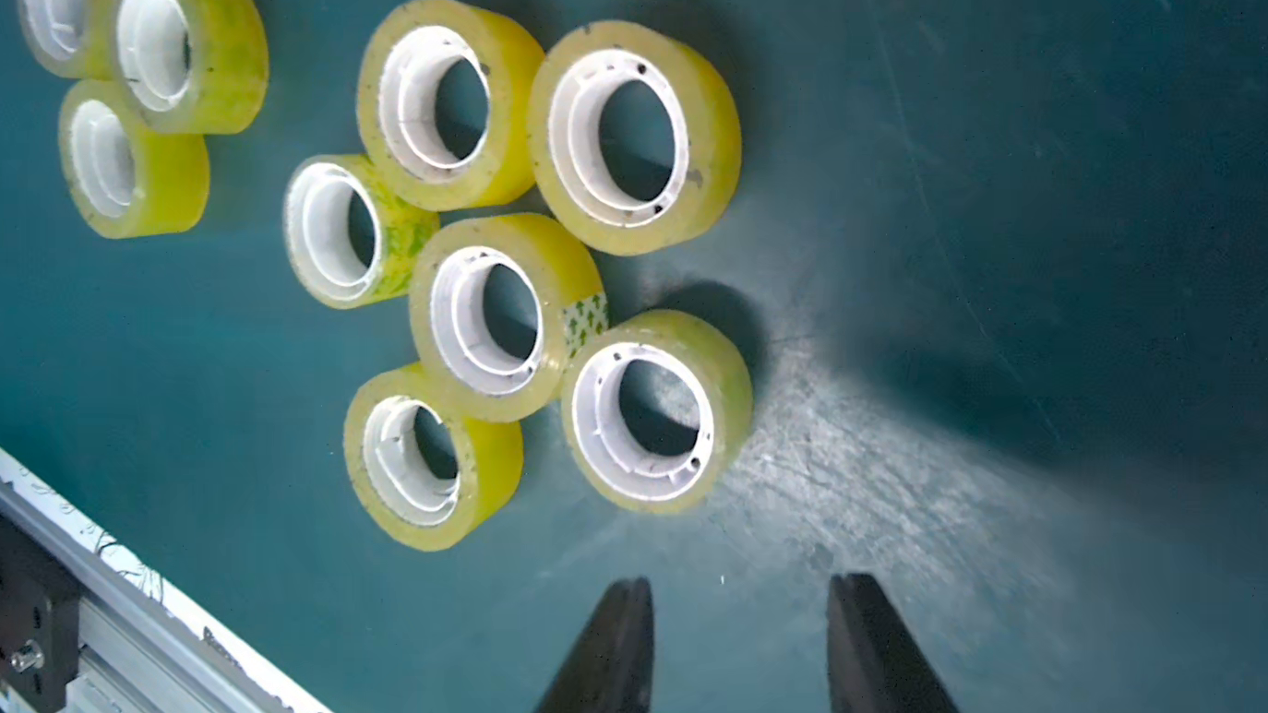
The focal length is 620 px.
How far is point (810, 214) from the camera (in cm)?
14.1
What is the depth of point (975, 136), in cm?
12.7
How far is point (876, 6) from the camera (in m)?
0.131
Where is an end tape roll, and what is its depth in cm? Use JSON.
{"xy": [139, 174], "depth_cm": 19.8}
